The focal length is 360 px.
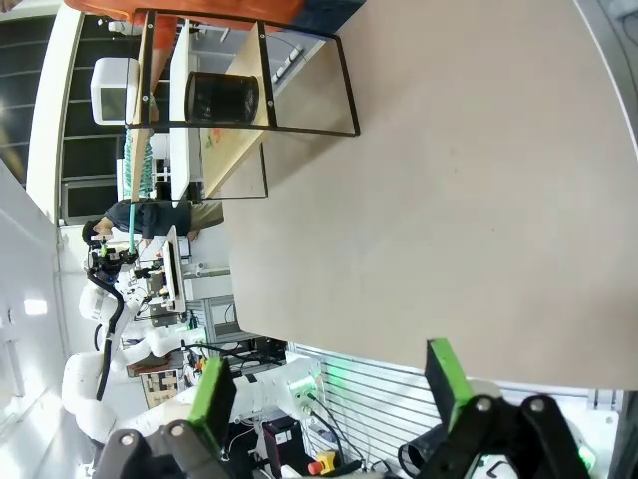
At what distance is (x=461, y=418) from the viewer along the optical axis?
0.09 m

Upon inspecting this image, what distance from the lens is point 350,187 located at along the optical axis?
0.61m

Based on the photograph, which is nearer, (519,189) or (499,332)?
(519,189)

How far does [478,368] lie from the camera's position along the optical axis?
0.41m

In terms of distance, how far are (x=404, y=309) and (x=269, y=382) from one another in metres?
0.65

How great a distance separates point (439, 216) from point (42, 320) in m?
4.94

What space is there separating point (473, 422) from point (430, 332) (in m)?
0.41

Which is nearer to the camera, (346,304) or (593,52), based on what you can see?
(593,52)

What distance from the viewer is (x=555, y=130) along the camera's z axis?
0.30m

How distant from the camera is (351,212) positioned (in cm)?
61.5

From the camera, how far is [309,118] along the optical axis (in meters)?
0.70

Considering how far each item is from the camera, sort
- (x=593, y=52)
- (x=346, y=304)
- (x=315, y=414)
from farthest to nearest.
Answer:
1. (x=315, y=414)
2. (x=346, y=304)
3. (x=593, y=52)

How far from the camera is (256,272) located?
3.363ft

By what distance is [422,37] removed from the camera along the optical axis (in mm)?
428

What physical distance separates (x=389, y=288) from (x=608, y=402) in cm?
38.4

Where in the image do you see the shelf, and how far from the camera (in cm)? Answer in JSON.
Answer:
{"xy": [227, 150], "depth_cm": 64.8}

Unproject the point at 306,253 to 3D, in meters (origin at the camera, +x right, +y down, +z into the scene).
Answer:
(-0.028, 0.016, 0.761)

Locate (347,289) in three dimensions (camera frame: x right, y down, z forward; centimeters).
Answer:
(5.0, 7.8, 64.4)
